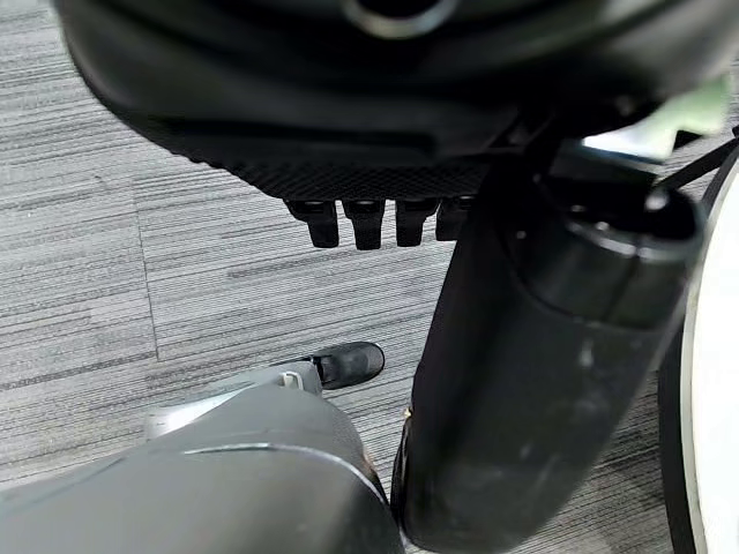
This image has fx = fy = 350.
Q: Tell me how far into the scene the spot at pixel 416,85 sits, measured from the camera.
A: 4.7 cm
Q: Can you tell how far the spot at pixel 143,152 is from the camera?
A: 61.4 cm
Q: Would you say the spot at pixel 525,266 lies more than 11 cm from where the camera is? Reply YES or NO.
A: NO
